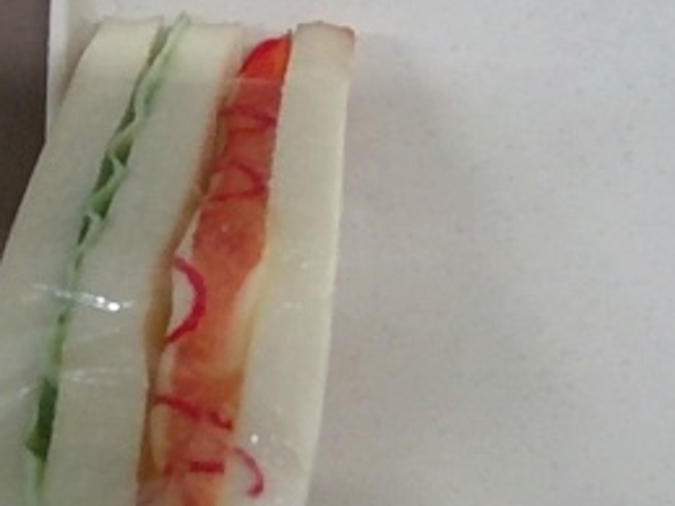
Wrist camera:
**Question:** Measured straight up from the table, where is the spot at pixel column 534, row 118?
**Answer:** 0 mm

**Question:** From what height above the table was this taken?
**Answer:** 205 mm

